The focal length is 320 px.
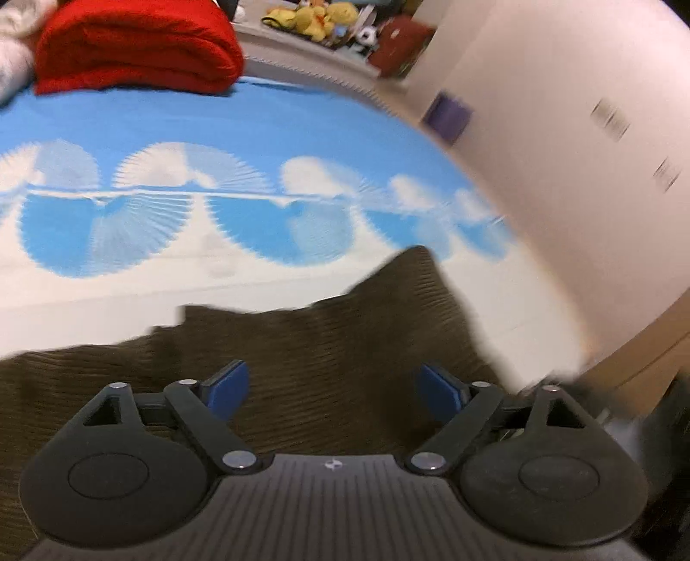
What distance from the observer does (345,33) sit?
4.011ft

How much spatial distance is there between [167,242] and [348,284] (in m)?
0.261

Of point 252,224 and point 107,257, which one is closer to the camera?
point 107,257

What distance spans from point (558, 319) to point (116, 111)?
1.256 m

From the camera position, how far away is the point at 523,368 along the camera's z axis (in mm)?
544

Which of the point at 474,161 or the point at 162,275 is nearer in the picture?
the point at 162,275

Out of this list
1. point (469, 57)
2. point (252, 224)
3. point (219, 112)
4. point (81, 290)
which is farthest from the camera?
point (469, 57)

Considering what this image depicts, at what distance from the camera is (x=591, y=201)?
1003mm

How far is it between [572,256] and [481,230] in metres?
0.627

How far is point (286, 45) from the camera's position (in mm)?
1054

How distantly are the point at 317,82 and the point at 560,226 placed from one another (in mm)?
1198

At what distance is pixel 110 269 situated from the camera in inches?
12.07

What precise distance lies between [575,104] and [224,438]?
5.404 feet

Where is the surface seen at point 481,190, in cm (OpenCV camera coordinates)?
(55.4, -37.3, 109.5)

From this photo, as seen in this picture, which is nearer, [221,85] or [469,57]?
[221,85]

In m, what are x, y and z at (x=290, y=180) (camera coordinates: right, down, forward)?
(-0.087, -0.204, 0.580)

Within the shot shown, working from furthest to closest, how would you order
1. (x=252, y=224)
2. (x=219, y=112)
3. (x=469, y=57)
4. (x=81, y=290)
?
(x=469, y=57) > (x=219, y=112) > (x=252, y=224) > (x=81, y=290)

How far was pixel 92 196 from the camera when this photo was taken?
0.348 meters

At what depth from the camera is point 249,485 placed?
0.051 m

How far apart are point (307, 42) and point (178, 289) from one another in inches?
51.87

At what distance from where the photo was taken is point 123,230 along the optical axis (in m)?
0.347

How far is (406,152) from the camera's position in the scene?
39.40 inches

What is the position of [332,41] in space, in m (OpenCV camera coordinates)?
(-0.017, -1.208, 1.230)
